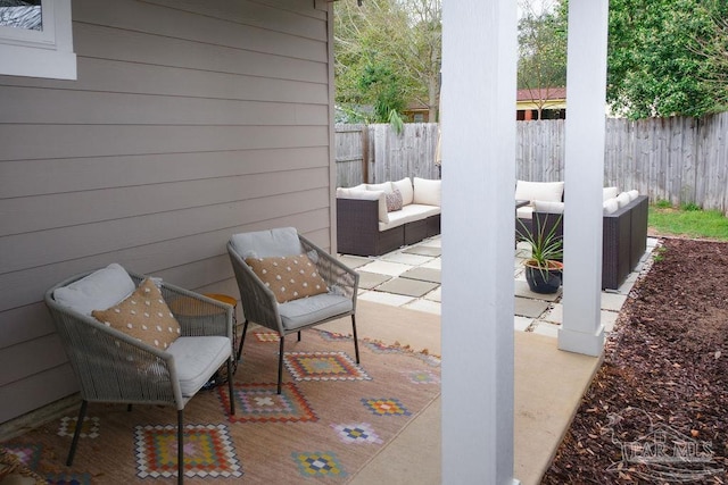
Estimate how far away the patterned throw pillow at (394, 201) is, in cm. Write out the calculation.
Opposite edges: (394, 188), (394, 211)
Real span ≈ 29.1 cm
Span in the image = 211 - 188 = 23 px
Focal length ≈ 600 px
Distance from the camera = focal length × real span / span in the image = 600 × 29.1 / 23 = 759.1 cm
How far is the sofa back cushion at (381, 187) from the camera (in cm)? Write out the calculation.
Opposite edges: (366, 189), (393, 185)
Real span ≈ 33.6 cm
Span in the image = √((393 - 366)² + (189 - 185)²) = 27 px
Distance from the camera = focal length × real span / span in the image = 600 × 33.6 / 27 = 746.7 cm
